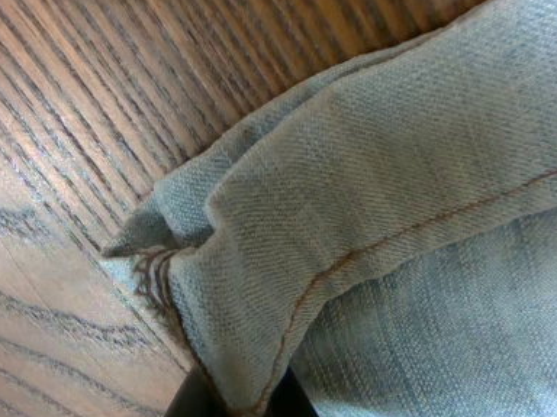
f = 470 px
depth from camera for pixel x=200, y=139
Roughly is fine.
8 cm.
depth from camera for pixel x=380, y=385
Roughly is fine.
10 cm.
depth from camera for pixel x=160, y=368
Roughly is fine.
10 cm.
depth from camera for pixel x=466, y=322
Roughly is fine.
9 cm.
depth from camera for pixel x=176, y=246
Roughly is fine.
9 cm.
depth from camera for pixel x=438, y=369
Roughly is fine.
10 cm.
